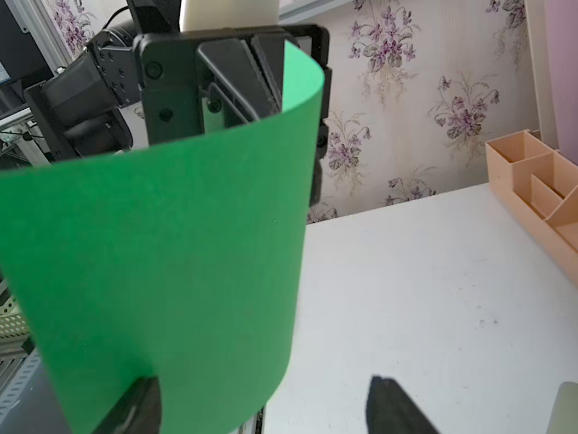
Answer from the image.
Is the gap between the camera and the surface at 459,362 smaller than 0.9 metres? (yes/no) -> Yes.
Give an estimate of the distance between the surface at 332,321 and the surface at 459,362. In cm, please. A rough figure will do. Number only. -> 17
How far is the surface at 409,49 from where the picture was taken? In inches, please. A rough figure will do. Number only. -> 26
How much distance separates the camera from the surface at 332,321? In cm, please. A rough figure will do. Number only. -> 58
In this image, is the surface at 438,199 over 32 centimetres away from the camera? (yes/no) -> Yes.
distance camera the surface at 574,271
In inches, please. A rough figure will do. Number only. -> 20
